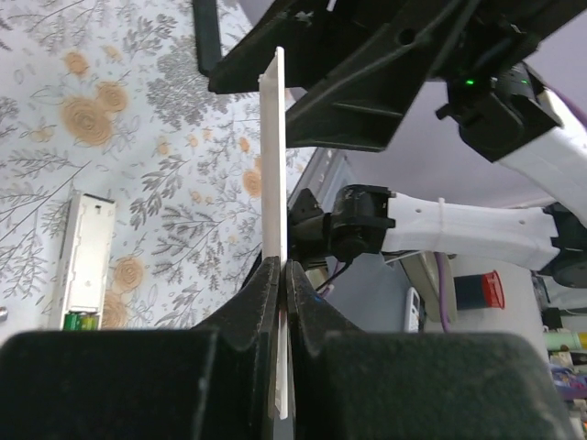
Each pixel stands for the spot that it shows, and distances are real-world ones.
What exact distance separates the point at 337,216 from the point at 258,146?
16.1 cm

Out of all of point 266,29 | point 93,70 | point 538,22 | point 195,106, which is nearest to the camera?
point 266,29

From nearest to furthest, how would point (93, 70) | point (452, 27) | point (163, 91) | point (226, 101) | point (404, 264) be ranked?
point (452, 27) → point (93, 70) → point (163, 91) → point (226, 101) → point (404, 264)

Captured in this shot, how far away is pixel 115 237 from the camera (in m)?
0.317

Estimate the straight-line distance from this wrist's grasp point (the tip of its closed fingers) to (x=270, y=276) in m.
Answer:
0.032

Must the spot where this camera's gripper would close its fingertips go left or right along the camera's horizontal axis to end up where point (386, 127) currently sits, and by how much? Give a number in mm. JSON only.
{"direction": "right", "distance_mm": 60}

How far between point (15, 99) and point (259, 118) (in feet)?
1.048

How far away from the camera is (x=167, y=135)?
0.392 m

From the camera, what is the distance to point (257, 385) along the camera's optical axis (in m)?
0.052

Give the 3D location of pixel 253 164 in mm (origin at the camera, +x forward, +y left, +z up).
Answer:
(503, 46, 82)

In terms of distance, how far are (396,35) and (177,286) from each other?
291 mm

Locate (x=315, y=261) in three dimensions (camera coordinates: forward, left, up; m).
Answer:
(0.543, -0.043, -0.058)

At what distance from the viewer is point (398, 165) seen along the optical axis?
2.403 feet

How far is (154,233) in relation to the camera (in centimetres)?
35.1

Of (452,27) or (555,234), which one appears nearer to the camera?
(452,27)

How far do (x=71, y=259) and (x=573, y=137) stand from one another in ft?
1.344

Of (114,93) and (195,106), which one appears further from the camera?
(195,106)

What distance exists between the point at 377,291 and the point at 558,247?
1.231 feet

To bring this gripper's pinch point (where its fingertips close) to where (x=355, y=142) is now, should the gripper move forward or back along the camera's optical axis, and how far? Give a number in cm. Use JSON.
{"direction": "forward", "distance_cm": 5.8}

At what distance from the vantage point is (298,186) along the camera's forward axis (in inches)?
23.15

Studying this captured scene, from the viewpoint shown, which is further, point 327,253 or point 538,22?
point 327,253

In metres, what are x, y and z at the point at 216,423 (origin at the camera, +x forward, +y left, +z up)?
(0.035, 0.007, -0.020)

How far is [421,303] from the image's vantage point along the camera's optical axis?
0.918 m

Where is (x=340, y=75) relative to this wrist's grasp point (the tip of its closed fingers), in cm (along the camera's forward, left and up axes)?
(2.3, -2.8, 8.9)

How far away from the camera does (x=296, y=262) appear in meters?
0.135

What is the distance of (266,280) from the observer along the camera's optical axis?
0.113 meters

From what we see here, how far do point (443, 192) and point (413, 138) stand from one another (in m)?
0.140
